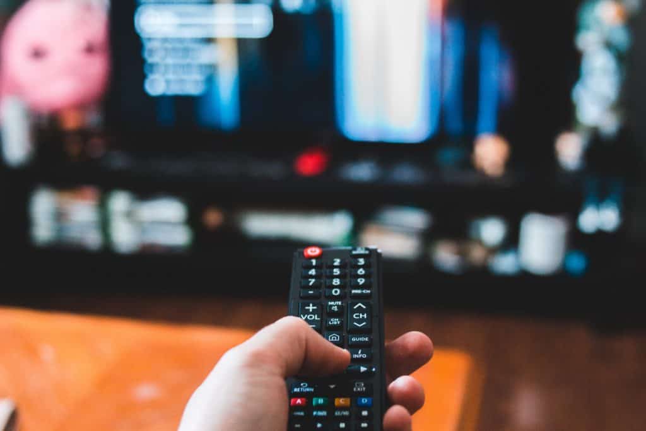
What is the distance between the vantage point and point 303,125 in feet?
7.20

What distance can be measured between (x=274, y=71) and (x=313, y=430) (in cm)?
171

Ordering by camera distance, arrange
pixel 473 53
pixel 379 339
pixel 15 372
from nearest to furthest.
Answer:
pixel 379 339
pixel 15 372
pixel 473 53

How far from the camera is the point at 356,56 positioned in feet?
6.82

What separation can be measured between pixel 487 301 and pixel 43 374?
144 centimetres

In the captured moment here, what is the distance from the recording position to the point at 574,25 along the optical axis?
1940mm

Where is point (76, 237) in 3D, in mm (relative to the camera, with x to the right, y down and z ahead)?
(-843, 76, 2291)

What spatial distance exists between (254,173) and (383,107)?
0.45 m

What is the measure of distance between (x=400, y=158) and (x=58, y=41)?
125 centimetres

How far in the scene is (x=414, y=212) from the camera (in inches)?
83.0

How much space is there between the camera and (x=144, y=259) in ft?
7.30

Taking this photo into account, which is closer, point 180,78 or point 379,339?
point 379,339

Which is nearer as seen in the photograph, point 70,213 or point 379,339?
point 379,339

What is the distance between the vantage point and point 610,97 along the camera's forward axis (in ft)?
6.37

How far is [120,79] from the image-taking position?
90.0 inches

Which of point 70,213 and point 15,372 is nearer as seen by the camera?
point 15,372

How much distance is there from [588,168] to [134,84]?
148 centimetres

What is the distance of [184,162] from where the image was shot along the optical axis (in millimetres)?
2229

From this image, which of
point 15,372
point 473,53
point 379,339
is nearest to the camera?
point 379,339

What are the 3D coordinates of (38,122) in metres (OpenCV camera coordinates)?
(-1.01, -0.33, 2.37)

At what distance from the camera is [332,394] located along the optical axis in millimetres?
625

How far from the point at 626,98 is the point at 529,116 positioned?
344 millimetres

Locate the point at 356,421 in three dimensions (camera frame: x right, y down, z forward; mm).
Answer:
(30, 186, 604)
